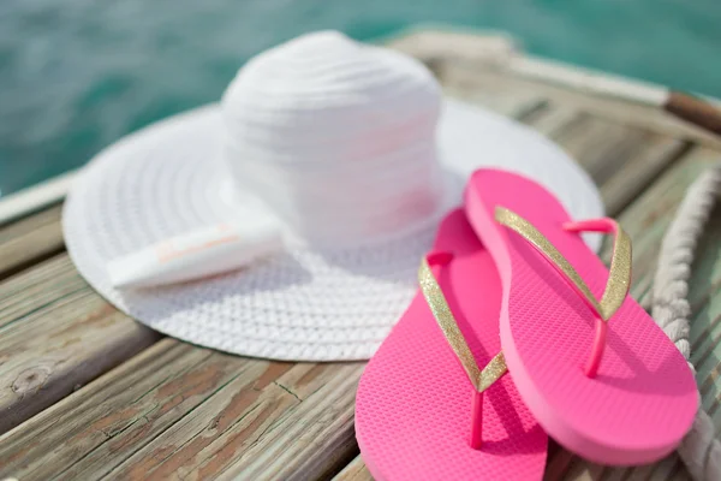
[request] What is the depth value of the hat crown at <335, 137> in mm? Just the number.
[reply] 685
[request] What is the depth value of the pink flip flop at <578, 328> in mm? Just the number.
[reply] 569
[request] What is the depth value of the white sun hat at <316, 183> in mm? Just the number.
[reply] 699
[request] What is the depth value of the sunscreen tube at <197, 254> in mm? Just the number.
[reply] 673
[request] What is the depth value of the hat brim at <298, 278> in mm? Just the number.
[reply] 696
[request] Estimate the pink flip flop at <578, 328>'s real width, not how big it looks in the image. Report lengths in mm. Just the number.
[reply] 88
[request] How long is the hat brim at <298, 278> at its longest point in mm? Just the number.
[reply] 426
[request] The hat crown at <335, 137>: how wide in mm? Just the number.
[reply] 183
